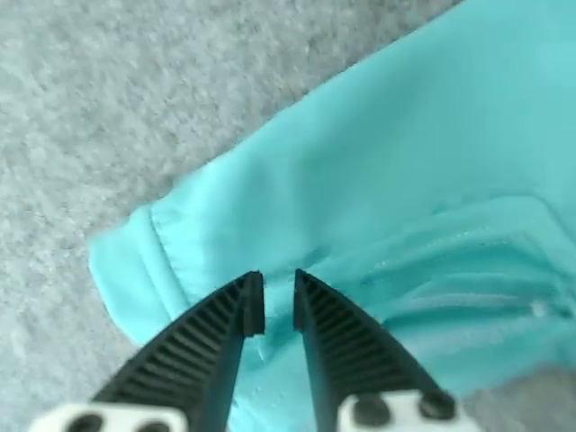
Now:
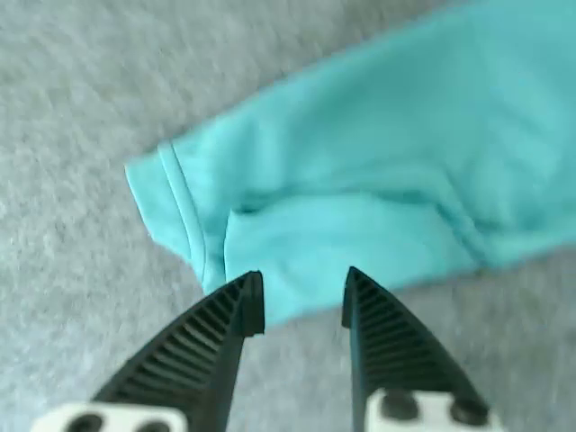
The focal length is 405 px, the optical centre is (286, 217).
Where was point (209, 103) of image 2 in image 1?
[199, 142]
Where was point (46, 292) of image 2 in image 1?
[23, 401]
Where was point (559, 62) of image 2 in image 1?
out of view
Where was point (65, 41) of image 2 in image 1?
[15, 86]
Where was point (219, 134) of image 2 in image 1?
[210, 188]
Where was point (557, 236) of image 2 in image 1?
out of view
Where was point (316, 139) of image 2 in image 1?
[348, 177]
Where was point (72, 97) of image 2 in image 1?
[30, 155]
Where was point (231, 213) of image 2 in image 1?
hidden
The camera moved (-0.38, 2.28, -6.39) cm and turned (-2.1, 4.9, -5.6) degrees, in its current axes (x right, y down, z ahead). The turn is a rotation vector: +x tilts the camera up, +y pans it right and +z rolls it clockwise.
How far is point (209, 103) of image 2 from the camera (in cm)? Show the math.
Match in image 1: (199, 142)
Lens distortion: small
Corrected for the turn = (199, 142) rotated by (2.1, -4.9, 5.6) degrees = (170, 115)
Parallax in x = 170 - 209 = -39 px
Pixels from centre = 170 - 286 = -116 px
Depth = (focal length * move right - pixels from centre * move ahead) / parallax = (405 * (-0.38) - (-116) * (-6.39)) / (-39) = (-153.9 - 741.24) / (-39) = -895.14 / (-39) = 23.0 cm
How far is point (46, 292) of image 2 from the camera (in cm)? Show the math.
Match in image 1: (23, 401)
Lens distortion: small
Corrected for the turn = (23, 401) rotated by (2.1, -4.9, 5.6) degrees = (-42, 365)
Parallax in x = -42 - 46 = -88 px
Pixels from centre = -42 - 286 = -328 px
Depth = (focal length * move right - pixels from centre * move ahead) / parallax = (405 * (-0.38) - (-328) * (-6.39)) / (-88) = (-153.9 - 2095.92) / (-88) = -2249.82 / (-88) = 25.6 cm
